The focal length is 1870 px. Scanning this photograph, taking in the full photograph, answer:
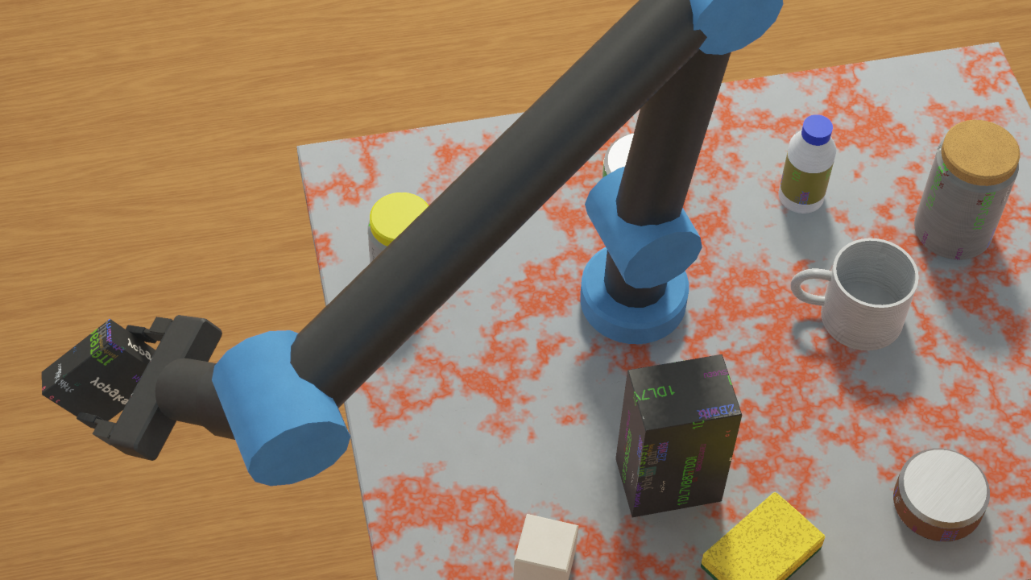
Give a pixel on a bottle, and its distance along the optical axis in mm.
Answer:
[808,166], 1898 mm

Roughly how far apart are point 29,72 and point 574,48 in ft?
2.979

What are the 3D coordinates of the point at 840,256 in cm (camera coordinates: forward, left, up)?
(184.1, -32.1, 3.3)

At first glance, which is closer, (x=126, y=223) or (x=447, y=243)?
(x=447, y=243)

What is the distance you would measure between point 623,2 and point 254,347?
6.244 feet

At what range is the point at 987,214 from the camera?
186.4cm

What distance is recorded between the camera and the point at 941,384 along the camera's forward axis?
1842 millimetres

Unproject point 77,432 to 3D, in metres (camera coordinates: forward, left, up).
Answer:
(2.697, 0.633, -0.207)

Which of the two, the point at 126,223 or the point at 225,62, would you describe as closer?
the point at 126,223

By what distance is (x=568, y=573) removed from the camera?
1.686 metres

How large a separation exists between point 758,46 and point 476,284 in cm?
140.0

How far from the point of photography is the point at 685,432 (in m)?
1.635

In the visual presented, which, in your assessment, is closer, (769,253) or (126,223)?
(769,253)

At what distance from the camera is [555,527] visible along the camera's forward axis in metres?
1.688

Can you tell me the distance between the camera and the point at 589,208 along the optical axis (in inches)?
70.52

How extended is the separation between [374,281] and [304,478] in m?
0.163

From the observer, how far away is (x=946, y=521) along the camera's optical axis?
1.715 metres

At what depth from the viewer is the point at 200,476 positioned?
266.1cm

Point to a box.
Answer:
(676, 434)
